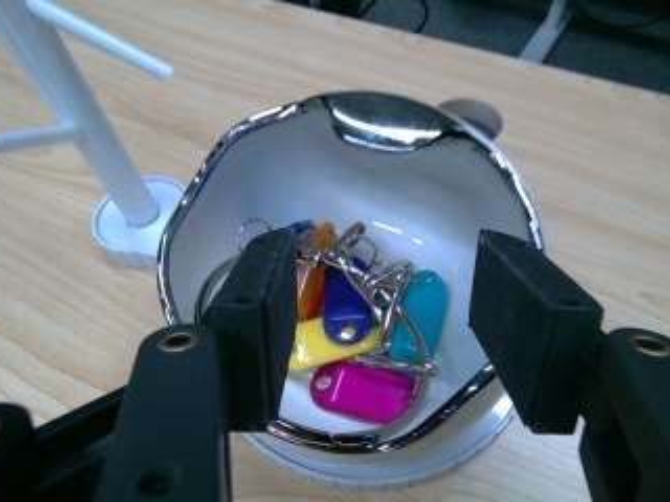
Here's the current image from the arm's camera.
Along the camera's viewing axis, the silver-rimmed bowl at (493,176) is 5.9 in out.
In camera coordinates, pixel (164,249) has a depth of 6.4 in.
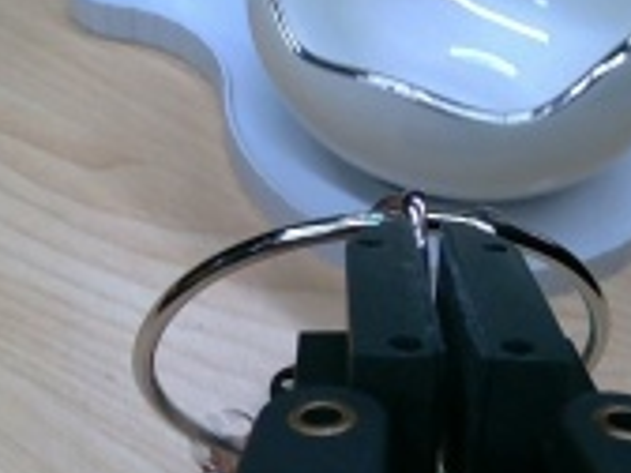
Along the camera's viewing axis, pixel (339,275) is 10.1 in out.
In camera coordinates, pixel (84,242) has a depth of 10.3 in.
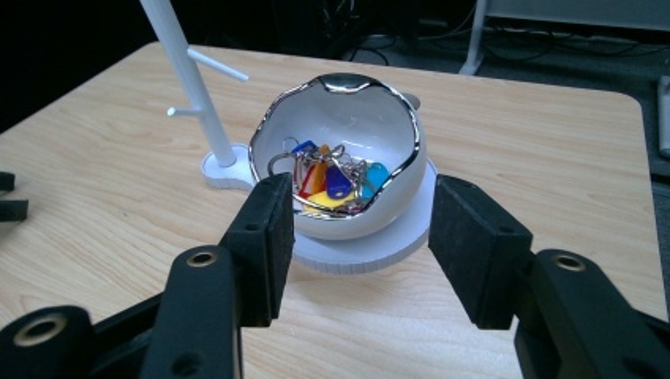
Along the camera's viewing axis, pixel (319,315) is 10.2 in out.
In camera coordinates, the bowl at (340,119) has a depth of 12.2 in.
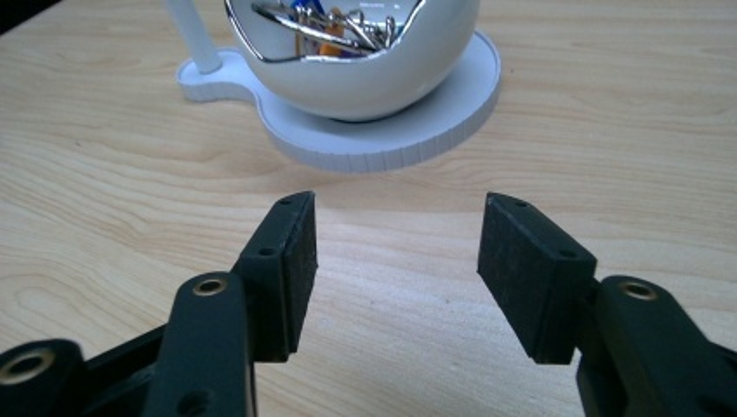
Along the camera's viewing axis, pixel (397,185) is 8.3 in out.
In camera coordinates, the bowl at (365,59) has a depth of 6.6 in.
